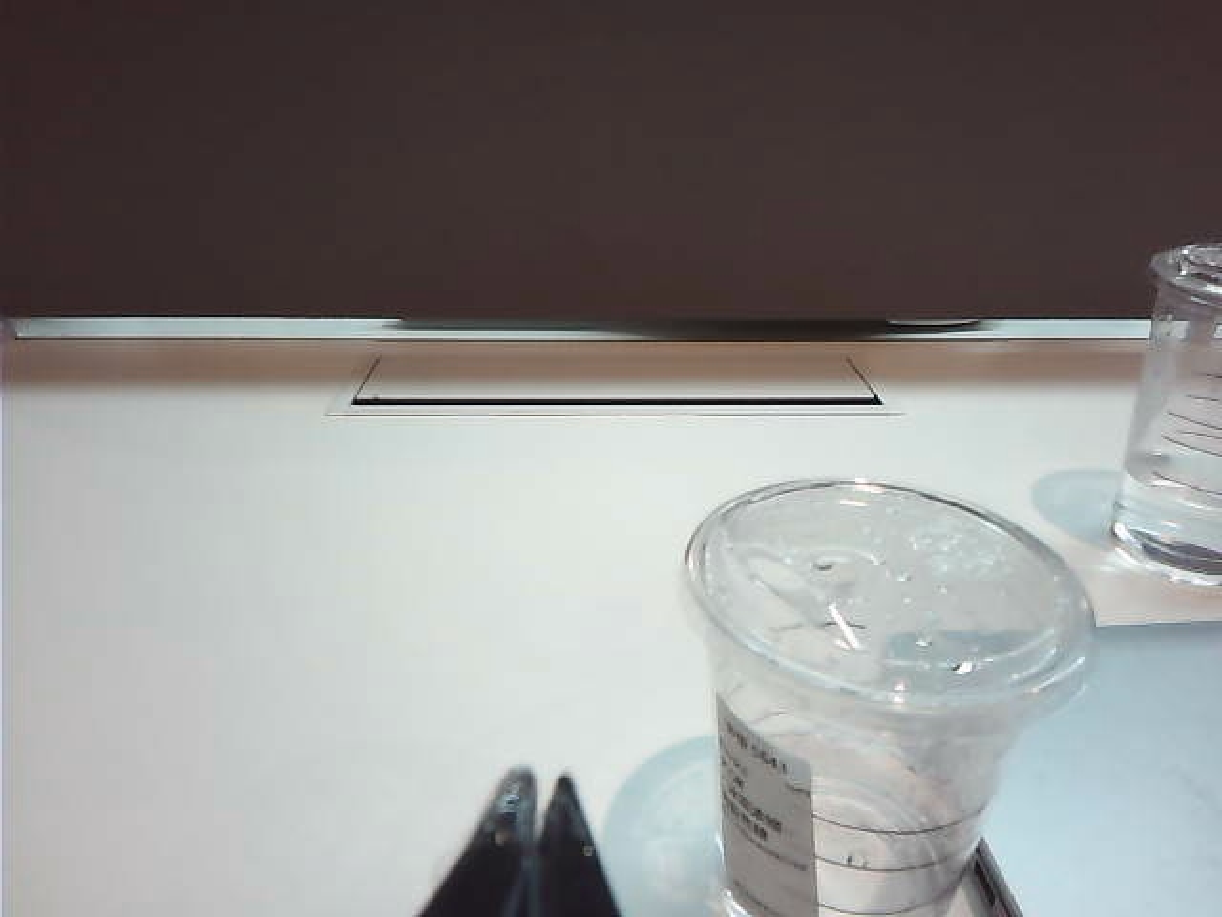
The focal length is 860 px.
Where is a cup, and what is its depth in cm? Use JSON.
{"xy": [1169, 505], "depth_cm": 42.8}
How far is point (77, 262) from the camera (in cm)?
68.0
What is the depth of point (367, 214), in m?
0.67
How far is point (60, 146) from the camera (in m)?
0.64
